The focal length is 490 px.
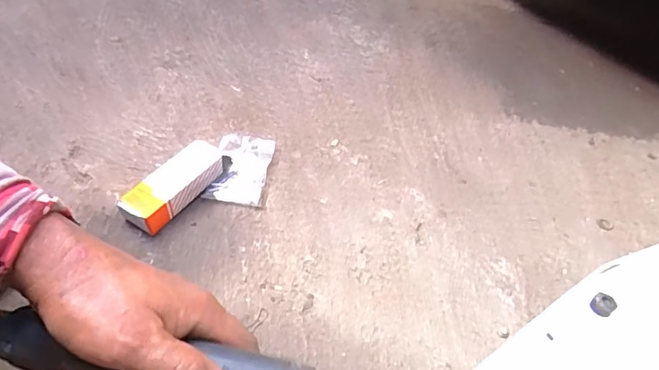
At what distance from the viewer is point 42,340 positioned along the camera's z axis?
28.2 centimetres

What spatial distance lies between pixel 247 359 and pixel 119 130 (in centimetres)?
52.3

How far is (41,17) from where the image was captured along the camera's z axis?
907mm

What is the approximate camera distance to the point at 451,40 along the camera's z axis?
0.949 meters

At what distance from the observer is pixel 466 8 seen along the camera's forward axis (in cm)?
103.4

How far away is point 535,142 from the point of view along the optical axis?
763mm

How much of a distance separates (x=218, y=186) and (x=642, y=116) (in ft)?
2.335

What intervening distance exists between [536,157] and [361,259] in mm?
344

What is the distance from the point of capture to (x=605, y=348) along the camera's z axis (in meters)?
0.468

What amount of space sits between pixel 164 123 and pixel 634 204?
683 mm

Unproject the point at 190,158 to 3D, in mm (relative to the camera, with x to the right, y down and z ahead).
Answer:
(-175, -33, 615)

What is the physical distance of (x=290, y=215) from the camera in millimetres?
619

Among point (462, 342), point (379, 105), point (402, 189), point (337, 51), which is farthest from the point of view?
point (337, 51)

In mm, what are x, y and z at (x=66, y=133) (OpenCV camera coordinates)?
(-367, -73, 685)

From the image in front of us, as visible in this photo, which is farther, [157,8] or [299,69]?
[157,8]

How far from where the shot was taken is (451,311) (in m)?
0.541

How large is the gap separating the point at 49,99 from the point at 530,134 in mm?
739

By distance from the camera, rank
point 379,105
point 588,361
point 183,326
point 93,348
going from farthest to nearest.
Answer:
point 379,105 → point 588,361 → point 183,326 → point 93,348

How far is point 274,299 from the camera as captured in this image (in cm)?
53.5

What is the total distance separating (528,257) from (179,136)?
1.629 feet

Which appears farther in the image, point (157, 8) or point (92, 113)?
point (157, 8)

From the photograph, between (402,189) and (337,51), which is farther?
(337,51)

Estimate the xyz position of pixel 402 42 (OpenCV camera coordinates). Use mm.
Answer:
(140, -273, 938)
